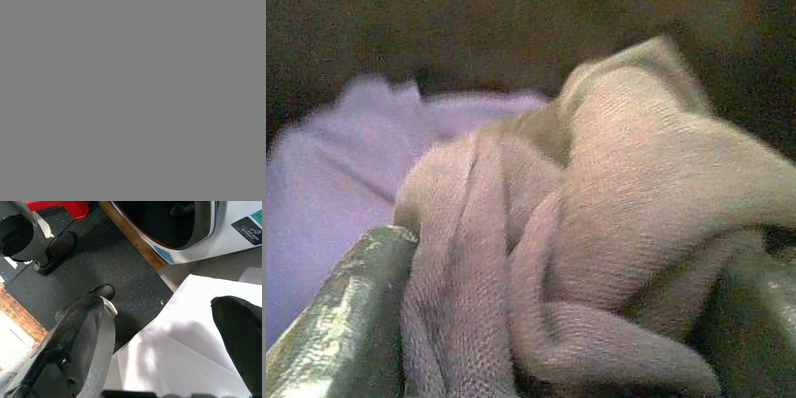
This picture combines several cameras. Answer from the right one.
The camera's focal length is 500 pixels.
estimated depth of pixel [746, 294]: 79 mm
the bunched grey-mauve knit garment at [626, 284] depth value: 78 mm
lens-to-pixel [482, 282] distance: 78 mm
dist the bunched grey-mauve knit garment at [626, 284] to pixel [393, 297]: 36 mm
nearer of pixel [661, 117] and pixel [393, 297]: Pixel [393, 297]
